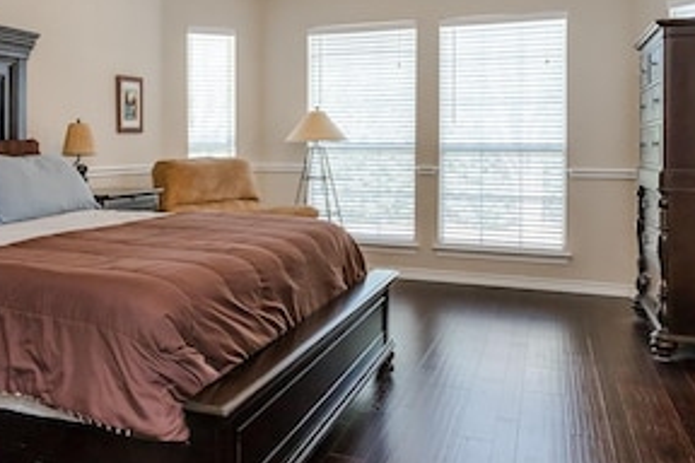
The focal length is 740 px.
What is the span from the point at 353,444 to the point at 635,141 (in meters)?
3.94

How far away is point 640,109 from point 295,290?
147 inches

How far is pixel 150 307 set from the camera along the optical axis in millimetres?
1942

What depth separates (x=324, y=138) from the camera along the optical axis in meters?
6.02

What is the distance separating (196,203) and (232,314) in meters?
3.42

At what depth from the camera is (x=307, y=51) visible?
21.5 ft

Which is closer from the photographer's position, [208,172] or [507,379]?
[507,379]

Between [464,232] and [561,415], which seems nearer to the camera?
[561,415]

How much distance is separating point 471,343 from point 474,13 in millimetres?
2921

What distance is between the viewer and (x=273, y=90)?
6667 millimetres

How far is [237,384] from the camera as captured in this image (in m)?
2.12

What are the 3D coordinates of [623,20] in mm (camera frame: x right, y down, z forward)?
(2006, -1604, 5957)

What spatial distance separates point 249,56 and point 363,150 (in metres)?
1.32

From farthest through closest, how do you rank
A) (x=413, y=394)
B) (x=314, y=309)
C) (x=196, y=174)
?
1. (x=196, y=174)
2. (x=413, y=394)
3. (x=314, y=309)

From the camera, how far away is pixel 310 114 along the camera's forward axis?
6043 mm

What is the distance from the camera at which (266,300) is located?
8.40 ft

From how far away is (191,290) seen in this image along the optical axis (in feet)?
6.96

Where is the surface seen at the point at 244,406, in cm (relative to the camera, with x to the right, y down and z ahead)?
(-29, 47, 207)

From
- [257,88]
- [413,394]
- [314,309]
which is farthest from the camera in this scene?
[257,88]

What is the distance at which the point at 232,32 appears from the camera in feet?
21.1

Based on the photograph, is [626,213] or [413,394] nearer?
[413,394]

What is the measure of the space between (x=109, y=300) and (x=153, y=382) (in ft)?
0.81

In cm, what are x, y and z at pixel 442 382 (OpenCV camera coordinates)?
(42, 70, 381)
